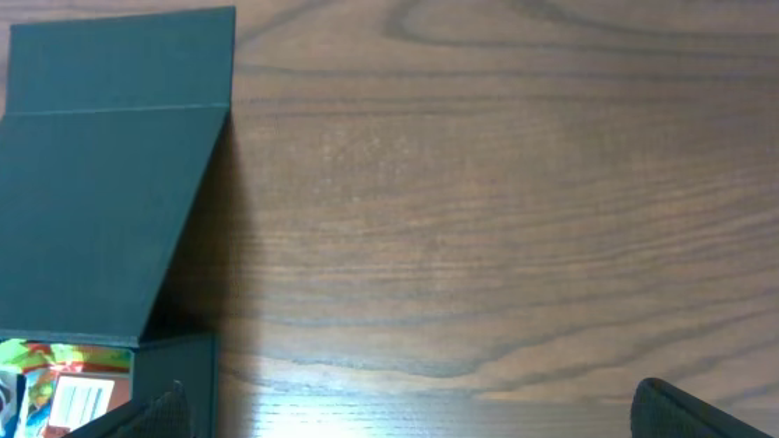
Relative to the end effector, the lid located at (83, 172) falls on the left.
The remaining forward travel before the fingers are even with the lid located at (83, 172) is 0.243 meters.
